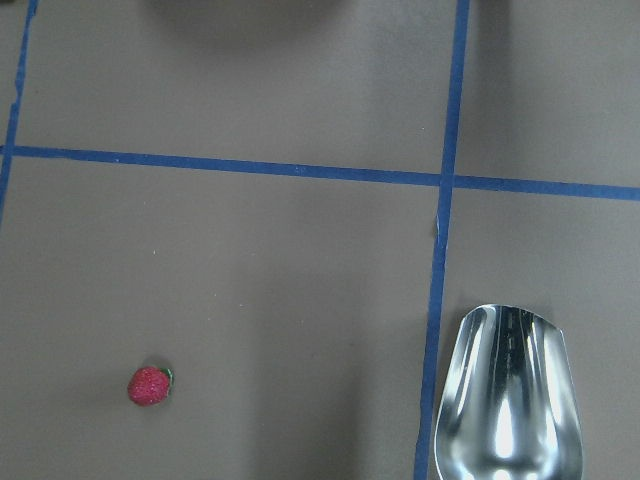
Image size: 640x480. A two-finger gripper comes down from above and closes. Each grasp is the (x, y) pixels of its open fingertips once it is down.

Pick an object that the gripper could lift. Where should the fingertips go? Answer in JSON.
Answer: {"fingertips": [[143, 353], [166, 413]]}

